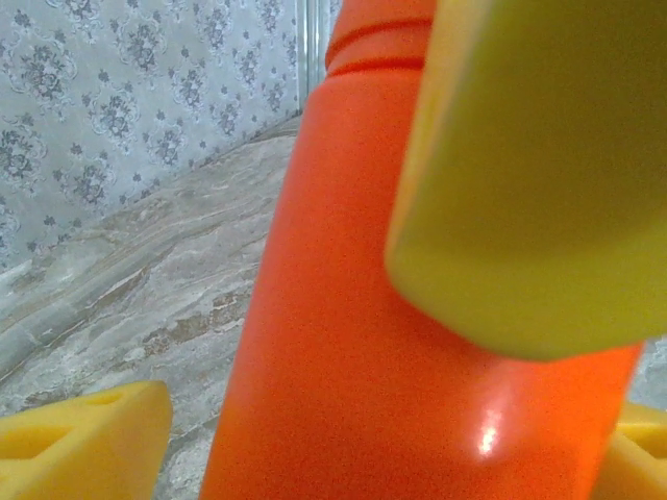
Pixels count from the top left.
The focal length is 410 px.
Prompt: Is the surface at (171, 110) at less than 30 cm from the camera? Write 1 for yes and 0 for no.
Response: 0

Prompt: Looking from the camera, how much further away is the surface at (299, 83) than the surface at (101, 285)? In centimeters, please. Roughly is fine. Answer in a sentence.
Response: Subtracting the depth of the surface at (101, 285) from that of the surface at (299, 83) gives 34 cm.

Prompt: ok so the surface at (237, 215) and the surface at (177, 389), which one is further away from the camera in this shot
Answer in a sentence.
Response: Out of the surface at (237, 215) and the surface at (177, 389), the one further from the camera is the surface at (237, 215).

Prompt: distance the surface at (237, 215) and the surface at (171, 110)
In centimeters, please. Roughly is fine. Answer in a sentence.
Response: The 3D distance between the surface at (237, 215) and the surface at (171, 110) comes to 18 cm.

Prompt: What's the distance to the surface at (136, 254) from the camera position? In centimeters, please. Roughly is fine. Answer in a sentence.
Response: Relative to the camera, the surface at (136, 254) sits at a depth of 45 cm.

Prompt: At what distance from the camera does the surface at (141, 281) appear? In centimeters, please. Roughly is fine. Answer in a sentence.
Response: The depth of the surface at (141, 281) is 42 cm.

